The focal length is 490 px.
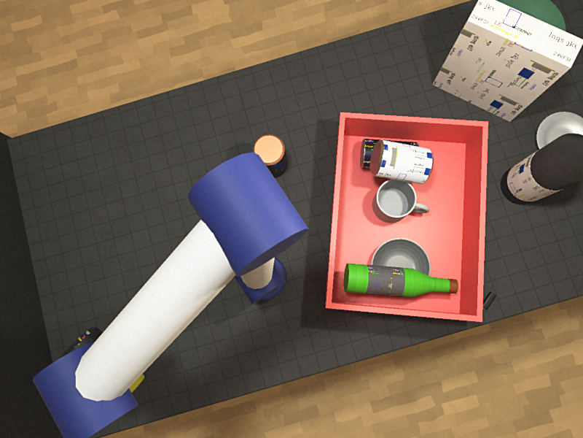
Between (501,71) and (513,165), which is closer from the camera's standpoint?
(501,71)

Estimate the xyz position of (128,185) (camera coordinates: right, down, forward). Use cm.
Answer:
(-37.9, -7.7, 114.4)

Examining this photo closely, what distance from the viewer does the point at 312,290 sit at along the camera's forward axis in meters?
1.087

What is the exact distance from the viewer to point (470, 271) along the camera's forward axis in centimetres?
100.7

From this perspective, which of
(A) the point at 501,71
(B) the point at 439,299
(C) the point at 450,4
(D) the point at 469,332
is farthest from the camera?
(C) the point at 450,4

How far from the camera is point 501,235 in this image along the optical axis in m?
1.083

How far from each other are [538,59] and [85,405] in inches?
34.79

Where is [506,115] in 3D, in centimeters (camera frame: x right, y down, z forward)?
(48.2, -23.1, 110.1)

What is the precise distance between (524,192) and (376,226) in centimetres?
31.0

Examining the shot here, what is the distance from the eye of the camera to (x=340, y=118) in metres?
1.017

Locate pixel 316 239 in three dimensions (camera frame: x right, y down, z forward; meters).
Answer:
(0.056, 0.045, 1.103)

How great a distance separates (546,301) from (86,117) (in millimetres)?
1127

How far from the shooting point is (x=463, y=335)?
1701 mm

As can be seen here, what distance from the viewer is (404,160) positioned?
967mm

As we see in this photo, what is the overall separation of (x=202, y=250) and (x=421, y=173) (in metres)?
0.647

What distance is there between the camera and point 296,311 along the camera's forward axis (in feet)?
3.550

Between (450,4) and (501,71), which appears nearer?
(501,71)

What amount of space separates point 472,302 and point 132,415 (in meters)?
0.755

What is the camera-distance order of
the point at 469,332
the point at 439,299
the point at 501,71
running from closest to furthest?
the point at 501,71 < the point at 439,299 < the point at 469,332

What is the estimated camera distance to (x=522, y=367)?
167.5 centimetres

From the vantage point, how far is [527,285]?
1.065 m

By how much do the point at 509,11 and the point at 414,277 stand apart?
51.9 centimetres
